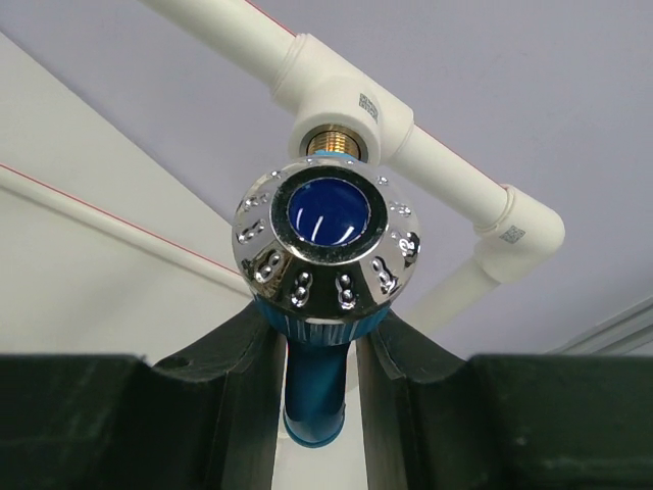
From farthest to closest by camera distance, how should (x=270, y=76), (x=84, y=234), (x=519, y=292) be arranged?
1. (x=519, y=292)
2. (x=84, y=234)
3. (x=270, y=76)

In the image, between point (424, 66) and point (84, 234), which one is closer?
point (424, 66)

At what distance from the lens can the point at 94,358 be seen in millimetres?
35

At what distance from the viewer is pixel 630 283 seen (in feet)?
1.561

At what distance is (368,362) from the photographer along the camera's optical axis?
9.4cm

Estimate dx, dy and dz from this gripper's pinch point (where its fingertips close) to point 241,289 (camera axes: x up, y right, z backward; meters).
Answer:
(-0.047, -0.123, -0.431)

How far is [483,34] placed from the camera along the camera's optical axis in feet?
1.343

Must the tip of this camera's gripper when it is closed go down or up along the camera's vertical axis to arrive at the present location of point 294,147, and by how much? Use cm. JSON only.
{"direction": "up", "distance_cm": 5.7}

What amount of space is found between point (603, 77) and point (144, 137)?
2.044 ft

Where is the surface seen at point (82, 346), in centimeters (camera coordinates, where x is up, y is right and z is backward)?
(-10.7, -25.7, -41.3)

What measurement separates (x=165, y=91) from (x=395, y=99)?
510 millimetres

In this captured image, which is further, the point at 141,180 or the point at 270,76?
the point at 141,180

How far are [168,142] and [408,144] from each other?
1.776ft

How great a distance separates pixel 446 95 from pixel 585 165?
0.170m

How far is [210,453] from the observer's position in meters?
0.062

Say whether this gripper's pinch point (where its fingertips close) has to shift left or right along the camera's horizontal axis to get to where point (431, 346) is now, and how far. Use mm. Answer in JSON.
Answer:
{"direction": "right", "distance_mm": 25}

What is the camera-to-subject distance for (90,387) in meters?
0.034

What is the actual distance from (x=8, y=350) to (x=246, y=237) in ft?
1.385

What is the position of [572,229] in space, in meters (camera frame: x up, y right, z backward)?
(0.018, 0.291, -0.471)

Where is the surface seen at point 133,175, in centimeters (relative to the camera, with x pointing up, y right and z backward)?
(10.6, -29.7, -60.5)

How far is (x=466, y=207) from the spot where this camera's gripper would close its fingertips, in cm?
11.0

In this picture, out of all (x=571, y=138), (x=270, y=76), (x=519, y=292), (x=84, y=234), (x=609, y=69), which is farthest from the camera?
(x=519, y=292)

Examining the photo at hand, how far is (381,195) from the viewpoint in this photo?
0.283 feet

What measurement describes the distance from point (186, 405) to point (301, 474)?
18.88 inches

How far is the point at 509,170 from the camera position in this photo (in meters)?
0.467

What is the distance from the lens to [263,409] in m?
0.097

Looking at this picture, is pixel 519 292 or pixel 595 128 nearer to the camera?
pixel 595 128
